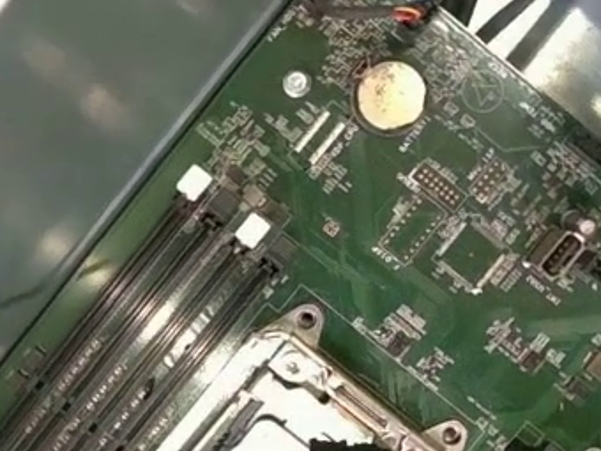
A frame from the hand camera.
Estimate the camera's range to the socket at column 329, row 391. Report lengths in cm. Number only.
20.9
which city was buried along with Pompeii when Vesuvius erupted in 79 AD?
Herculaneum
Can you tell if the spot at column 596, row 0 is more than 50 centimetres away from the camera?
no
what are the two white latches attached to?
the ends of the long dark slots
Farther one, the spot at column 20, row 183 or the spot at column 425, row 435?
spot at column 425, row 435
Give me the range from the camera to the spot at column 266, row 0. Report lengths in cm. Number only.
19.4
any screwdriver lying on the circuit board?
No, there's no screwdriver on the board.
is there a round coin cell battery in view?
Yes, there's a round coin cell near the top.
